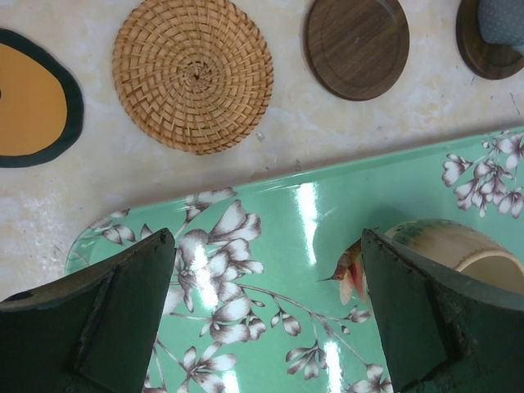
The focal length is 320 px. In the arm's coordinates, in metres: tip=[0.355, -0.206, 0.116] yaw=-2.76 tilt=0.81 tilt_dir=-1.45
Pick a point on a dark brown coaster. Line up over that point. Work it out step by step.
Dark brown coaster: at (357, 38)
Where the gripper would land: (236, 210)
Error right in the image ≈ 0.093 m
Error up in the image ≈ 0.131 m
Image right, in the arm's axes = (cos(yaw), sin(yaw)) = (cos(-2.76), sin(-2.76)) = (-0.928, -0.372)
Image up, in the arm's axes = (-sin(yaw), cos(yaw)) = (0.372, -0.928)
Move = error right × image right + error up × image up = 0.093 × (-0.928, -0.372) + 0.131 × (0.372, -0.928) = (-0.038, -0.156) m
New position = tip + move = (0.355, -0.206) + (-0.038, -0.156) = (0.317, -0.362) m
Length of the move = √((-0.038)² + (-0.156)²) = 0.161 m
Lined up to begin with (within 0.02 m)? 0.161 ≥ 0.02, so no
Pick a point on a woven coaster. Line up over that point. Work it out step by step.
Woven coaster: at (193, 65)
Where the gripper would land: (236, 210)
Error right in the image ≈ -0.030 m
Error up in the image ≈ 0.102 m
Image right, in the arm's axes = (cos(yaw), sin(yaw)) = (cos(-2.76), sin(-2.76)) = (-0.928, -0.372)
Image up, in the arm's axes = (-sin(yaw), cos(yaw)) = (0.372, -0.928)
Move = error right × image right + error up × image up = -0.030 × (-0.928, -0.372) + 0.102 × (0.372, -0.928) = (0.066, -0.083) m
New position = tip + move = (0.355, -0.206) + (0.066, -0.083) = (0.421, -0.289) m
Length of the move = √(0.066² + (-0.083)²) = 0.106 m
Lined up to begin with (within 0.02 m)? 0.106 ≥ 0.02, so no
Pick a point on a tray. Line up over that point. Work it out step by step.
Tray: at (250, 318)
Where the gripper would land: (236, 210)
Error right in the image ≈ 0.010 m
Error up in the image ≈ -0.089 m
Image right, in the arm's axes = (cos(yaw), sin(yaw)) = (cos(-2.76), sin(-2.76)) = (-0.928, -0.372)
Image up, in the arm's axes = (-sin(yaw), cos(yaw)) = (0.372, -0.928)
Move = error right × image right + error up × image up = 0.010 × (-0.928, -0.372) + (-0.089) × (0.372, -0.928) = (-0.042, 0.079) m
New position = tip + move = (0.355, -0.206) + (-0.042, 0.079) = (0.313, -0.127) m
Length of the move = √((-0.042)² + 0.079²) = 0.089 m
Lined up to begin with (within 0.02 m)? 0.089 ≥ 0.02, so no
